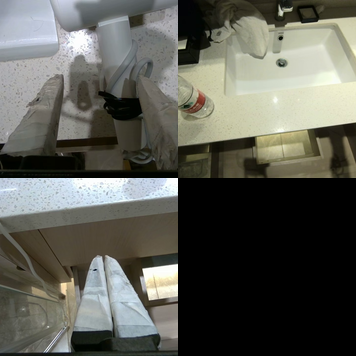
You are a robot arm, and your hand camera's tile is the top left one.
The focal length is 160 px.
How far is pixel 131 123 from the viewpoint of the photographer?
0.17m

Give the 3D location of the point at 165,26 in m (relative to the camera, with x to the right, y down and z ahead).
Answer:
(0.095, -0.079, 0.200)

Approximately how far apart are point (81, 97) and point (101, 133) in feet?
0.21

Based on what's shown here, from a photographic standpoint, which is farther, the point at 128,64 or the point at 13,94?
the point at 13,94

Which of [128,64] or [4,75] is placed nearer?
[128,64]

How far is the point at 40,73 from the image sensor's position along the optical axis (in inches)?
8.80

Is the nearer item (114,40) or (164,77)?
(114,40)

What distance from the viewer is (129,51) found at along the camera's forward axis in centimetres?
16.3

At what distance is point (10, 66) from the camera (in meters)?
0.22

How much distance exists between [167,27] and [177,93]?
9.1 cm

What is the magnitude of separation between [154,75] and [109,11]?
113 mm

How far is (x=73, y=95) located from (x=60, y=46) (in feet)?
0.23

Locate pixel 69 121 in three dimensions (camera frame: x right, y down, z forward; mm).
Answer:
(-31, 50, 243)

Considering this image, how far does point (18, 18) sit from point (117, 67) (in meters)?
0.14

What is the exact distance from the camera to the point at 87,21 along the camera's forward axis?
15.4cm

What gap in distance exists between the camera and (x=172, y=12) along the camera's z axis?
19.5 centimetres

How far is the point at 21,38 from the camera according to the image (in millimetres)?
209

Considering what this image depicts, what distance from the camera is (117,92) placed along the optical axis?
0.17 metres

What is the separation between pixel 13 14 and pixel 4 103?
126mm

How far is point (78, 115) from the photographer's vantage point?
0.787 ft

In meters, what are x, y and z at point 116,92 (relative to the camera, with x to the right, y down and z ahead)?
(0.029, 0.003, 0.169)
